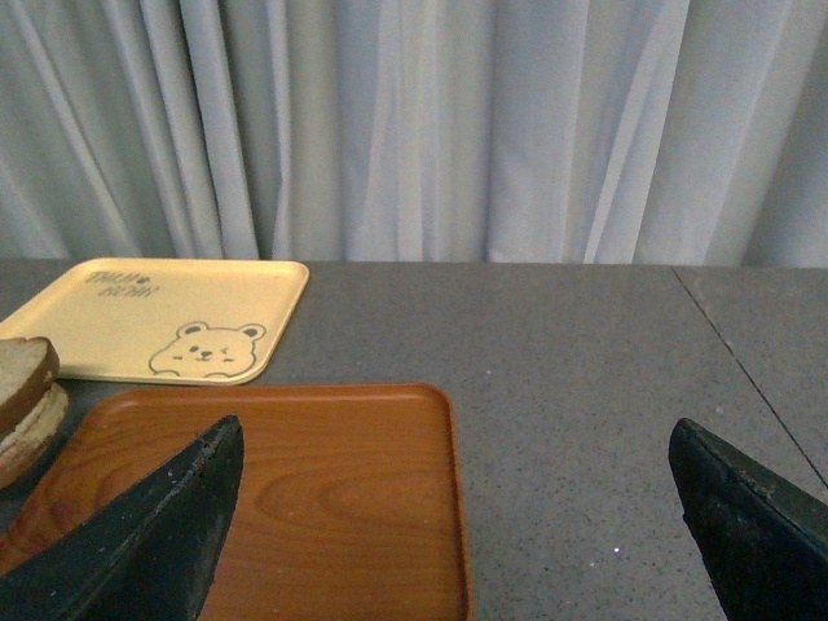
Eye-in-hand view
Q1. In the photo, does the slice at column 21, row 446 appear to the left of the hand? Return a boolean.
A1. True

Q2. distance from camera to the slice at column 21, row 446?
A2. 13.8 inches

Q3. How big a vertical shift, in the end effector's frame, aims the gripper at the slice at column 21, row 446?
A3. 7.2 inches down

